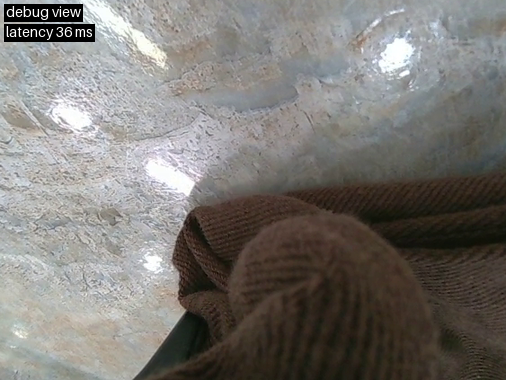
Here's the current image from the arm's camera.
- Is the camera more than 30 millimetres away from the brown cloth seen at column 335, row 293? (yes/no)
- yes
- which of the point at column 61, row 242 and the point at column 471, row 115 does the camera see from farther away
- the point at column 61, row 242
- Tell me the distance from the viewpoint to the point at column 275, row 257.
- 62 millimetres
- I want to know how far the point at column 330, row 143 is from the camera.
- 89 millimetres
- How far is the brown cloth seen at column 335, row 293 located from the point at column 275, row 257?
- 13 millimetres
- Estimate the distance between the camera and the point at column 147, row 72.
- 80 millimetres
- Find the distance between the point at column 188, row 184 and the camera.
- 97 millimetres
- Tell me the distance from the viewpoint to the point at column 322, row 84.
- 81 millimetres
